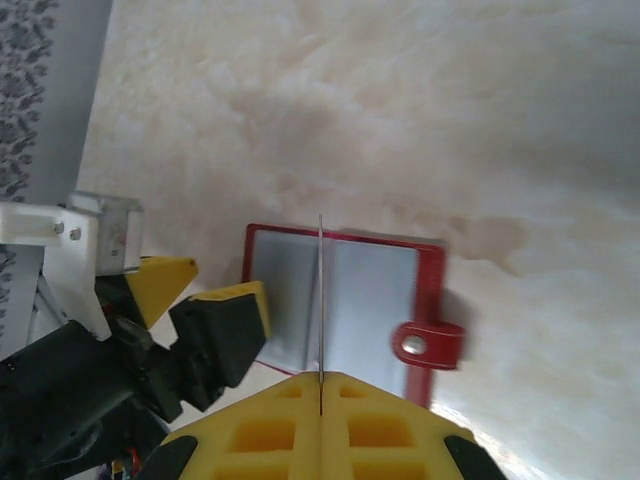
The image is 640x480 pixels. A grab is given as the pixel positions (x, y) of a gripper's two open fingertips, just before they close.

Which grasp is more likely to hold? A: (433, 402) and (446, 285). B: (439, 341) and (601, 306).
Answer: A

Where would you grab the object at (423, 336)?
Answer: [[429, 382], [431, 300]]

